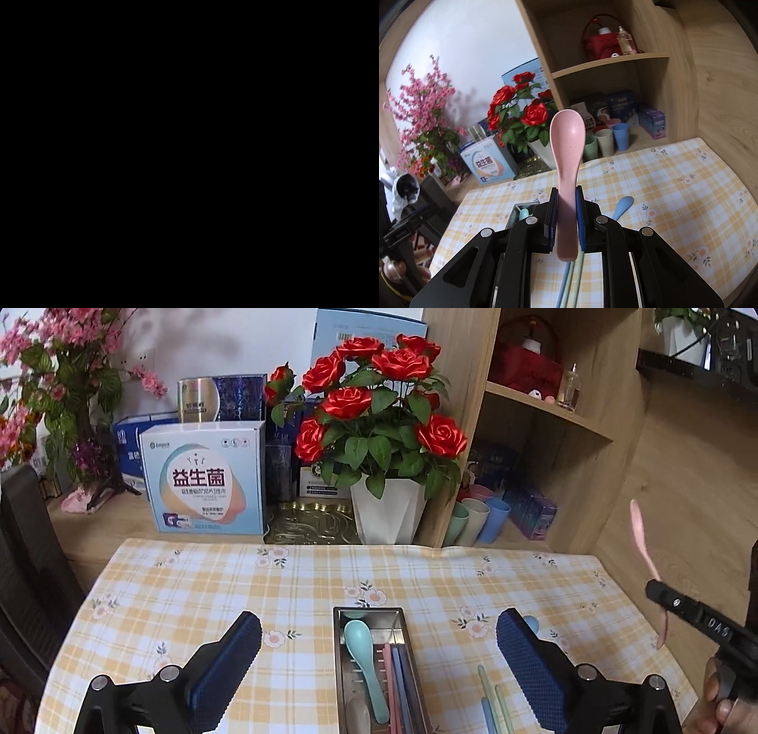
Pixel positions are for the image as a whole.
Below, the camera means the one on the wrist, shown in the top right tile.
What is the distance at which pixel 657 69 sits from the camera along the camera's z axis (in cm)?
42.6

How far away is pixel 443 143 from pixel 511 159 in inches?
26.56

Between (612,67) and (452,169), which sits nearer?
(612,67)

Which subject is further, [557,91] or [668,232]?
[557,91]

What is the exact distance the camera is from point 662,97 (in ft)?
1.584

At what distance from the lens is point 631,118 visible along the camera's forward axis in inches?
28.11

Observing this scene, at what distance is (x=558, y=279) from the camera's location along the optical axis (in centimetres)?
23.7

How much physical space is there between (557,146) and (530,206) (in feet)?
1.129

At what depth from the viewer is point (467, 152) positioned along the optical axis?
26.04 inches

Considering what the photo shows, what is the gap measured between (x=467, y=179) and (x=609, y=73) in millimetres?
1207

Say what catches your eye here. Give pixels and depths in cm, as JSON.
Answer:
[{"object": "pink spoon", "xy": [567, 142], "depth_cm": 14.2}, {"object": "blue spoon", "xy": [623, 206], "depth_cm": 33.8}]

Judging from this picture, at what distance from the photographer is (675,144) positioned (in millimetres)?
457

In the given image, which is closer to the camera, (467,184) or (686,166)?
(686,166)

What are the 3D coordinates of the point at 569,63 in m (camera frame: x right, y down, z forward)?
(0.020, -0.488, 0.646)

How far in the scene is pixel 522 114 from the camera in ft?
1.366

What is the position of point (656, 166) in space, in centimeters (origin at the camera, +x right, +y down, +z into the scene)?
(30.3, 3.0, 42.2)

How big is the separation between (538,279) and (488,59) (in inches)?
40.93

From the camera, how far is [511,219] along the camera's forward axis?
0.392m
